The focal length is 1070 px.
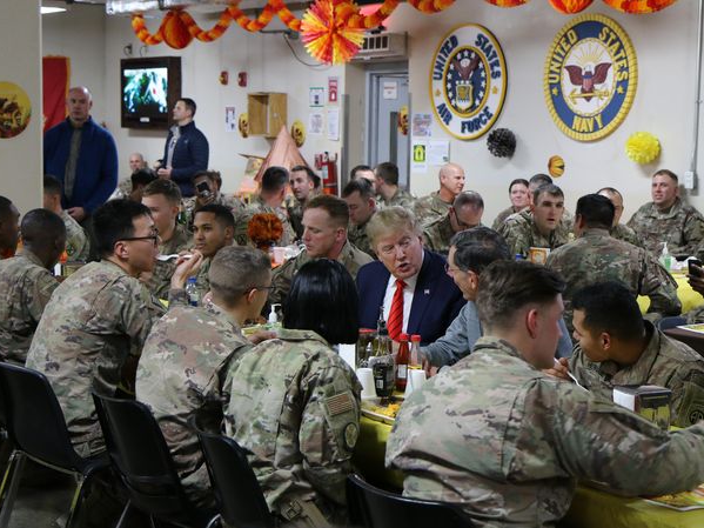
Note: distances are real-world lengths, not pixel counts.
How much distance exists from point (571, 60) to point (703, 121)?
1573 millimetres

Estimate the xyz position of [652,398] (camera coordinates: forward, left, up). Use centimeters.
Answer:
(318, -90, -40)

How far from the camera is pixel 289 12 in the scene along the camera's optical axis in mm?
12996

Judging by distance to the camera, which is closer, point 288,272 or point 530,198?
point 288,272

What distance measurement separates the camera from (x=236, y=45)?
15132mm

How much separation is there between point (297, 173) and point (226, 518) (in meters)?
7.52

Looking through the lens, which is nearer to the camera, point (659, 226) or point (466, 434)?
point (466, 434)

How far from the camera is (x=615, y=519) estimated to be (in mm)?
2821

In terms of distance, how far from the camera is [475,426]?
2.65 metres

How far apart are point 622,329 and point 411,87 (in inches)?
372

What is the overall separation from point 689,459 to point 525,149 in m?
9.07

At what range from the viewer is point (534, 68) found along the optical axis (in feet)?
37.3

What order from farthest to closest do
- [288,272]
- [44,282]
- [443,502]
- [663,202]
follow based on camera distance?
[663,202]
[288,272]
[44,282]
[443,502]

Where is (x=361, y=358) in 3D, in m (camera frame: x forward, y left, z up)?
(4.33, -0.04, -0.38)

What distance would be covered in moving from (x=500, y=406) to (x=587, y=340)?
123 cm

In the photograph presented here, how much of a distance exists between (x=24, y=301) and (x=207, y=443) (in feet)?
7.64

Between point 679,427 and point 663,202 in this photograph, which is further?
point 663,202

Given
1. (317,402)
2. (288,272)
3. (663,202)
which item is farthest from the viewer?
(663,202)

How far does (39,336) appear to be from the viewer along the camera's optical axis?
453cm

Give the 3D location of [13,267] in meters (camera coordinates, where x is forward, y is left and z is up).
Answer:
(5.29, 1.68, -0.02)

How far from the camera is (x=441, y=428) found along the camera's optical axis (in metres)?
2.71

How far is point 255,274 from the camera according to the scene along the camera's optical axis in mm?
3918

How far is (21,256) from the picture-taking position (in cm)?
537
